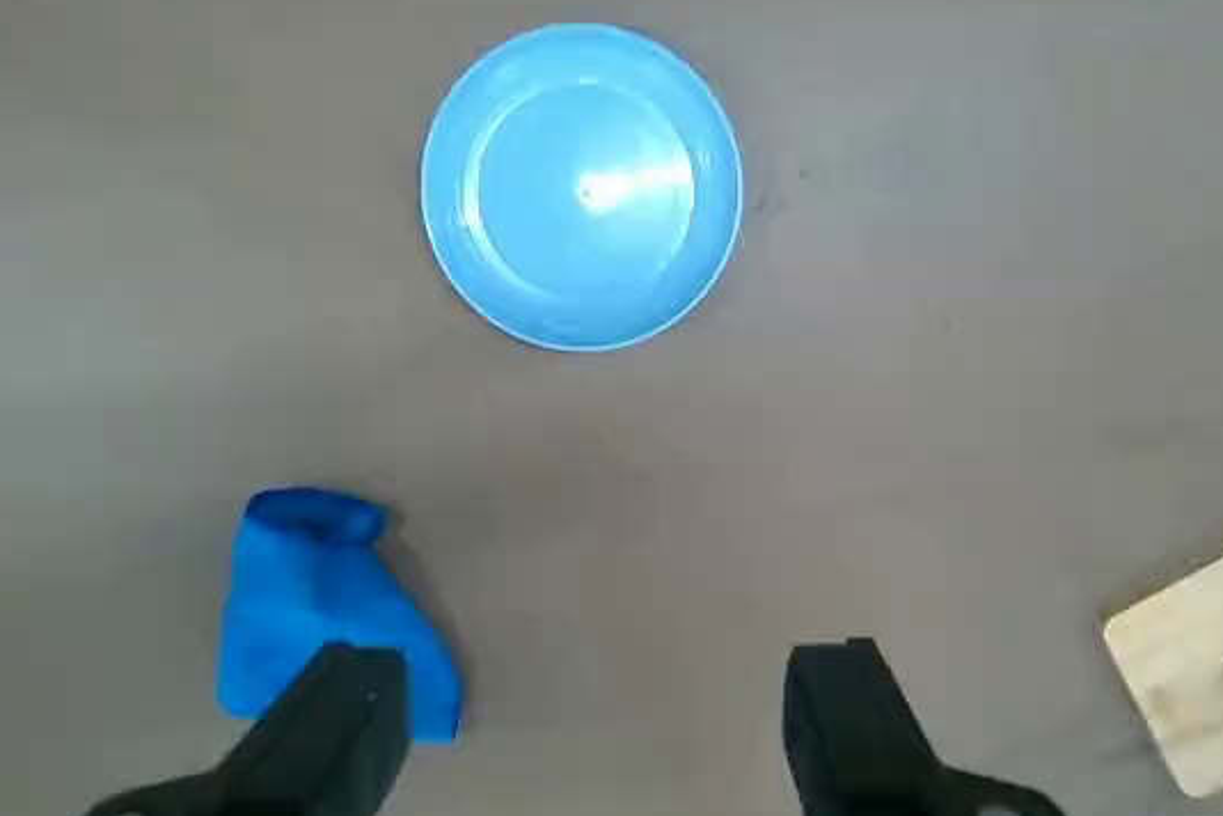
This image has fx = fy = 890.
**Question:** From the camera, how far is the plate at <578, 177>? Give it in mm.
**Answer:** The depth is 564 mm.

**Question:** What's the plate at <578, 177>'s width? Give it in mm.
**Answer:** roughly 198 mm

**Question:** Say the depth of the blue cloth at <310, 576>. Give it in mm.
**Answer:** About 562 mm.

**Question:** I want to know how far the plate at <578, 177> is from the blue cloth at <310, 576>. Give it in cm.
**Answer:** I get 30.6 cm.

